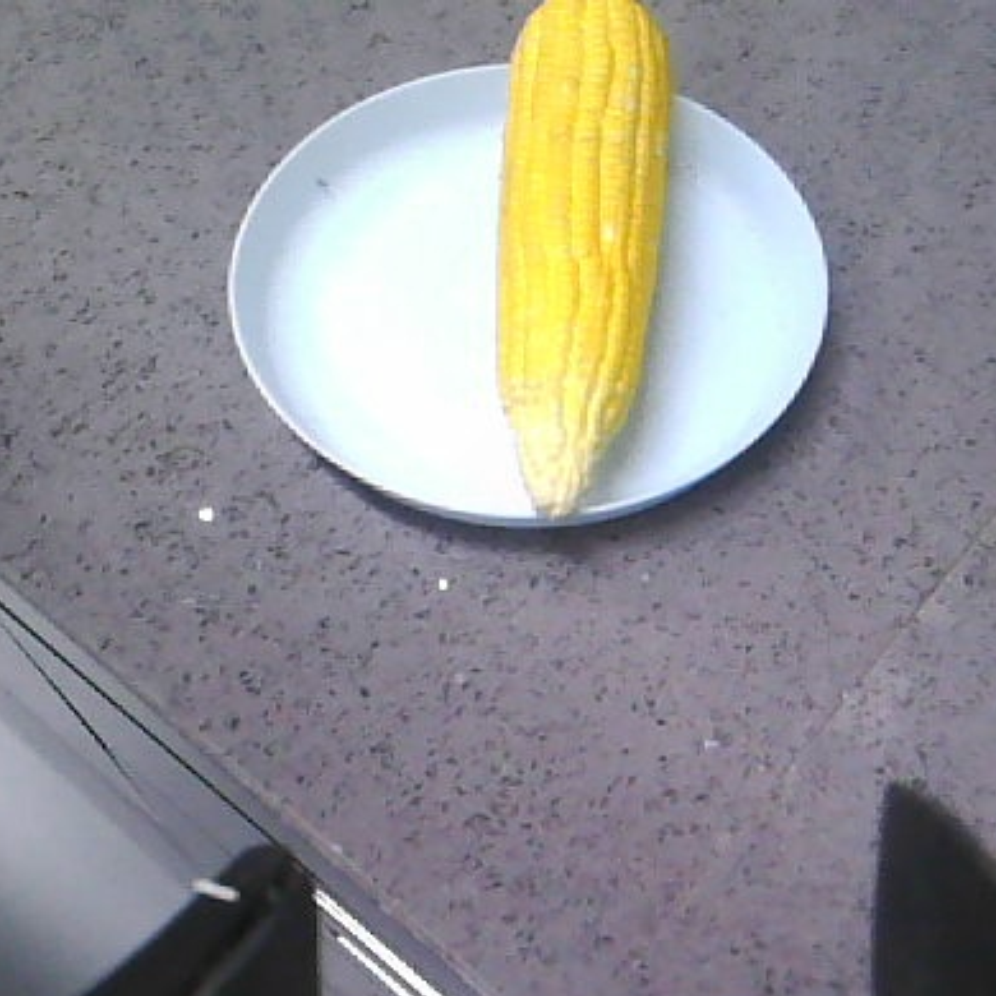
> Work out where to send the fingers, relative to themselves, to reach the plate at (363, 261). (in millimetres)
Looks like 75 mm left, 26 mm up and 318 mm forward.
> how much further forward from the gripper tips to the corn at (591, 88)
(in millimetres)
Looks like 300 mm.
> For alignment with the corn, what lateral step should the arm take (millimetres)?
For the corn: 2 mm left.
